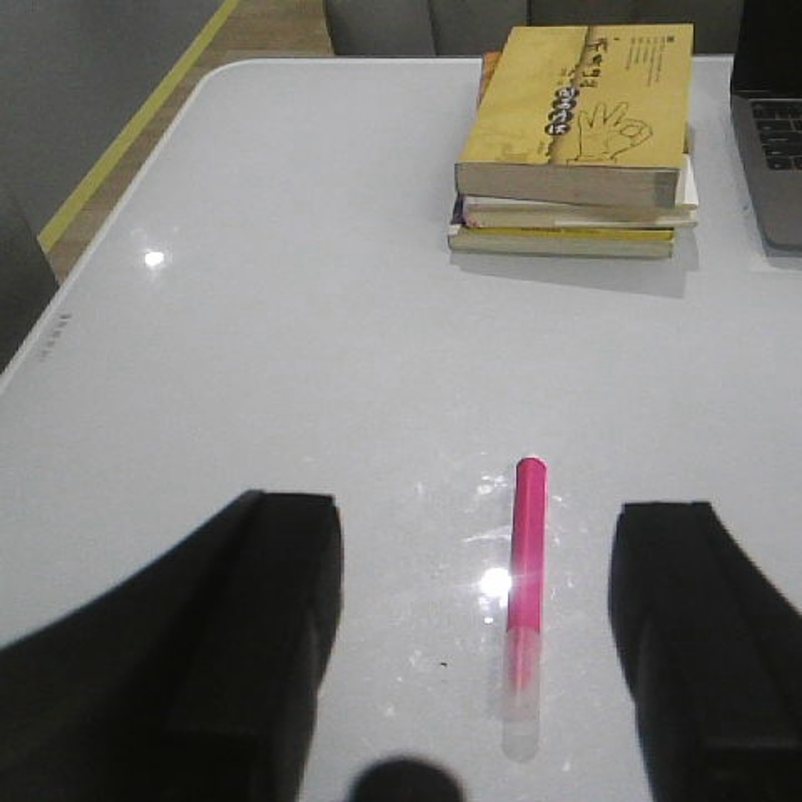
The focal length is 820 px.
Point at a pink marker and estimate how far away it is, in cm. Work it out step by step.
Position in the image: (532, 475)
Opposite edges: (519, 759), (529, 457)
Apparent span = sqrt((529 - 519)^2 + (759 - 457)^2) = 302 px
True span: about 14.0 cm
Depth = focal length * true span / apparent span = 820 * 14.0 / 302 = 38.0 cm
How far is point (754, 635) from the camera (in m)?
0.084
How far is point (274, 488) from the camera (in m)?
0.435
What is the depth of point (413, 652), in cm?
36.8
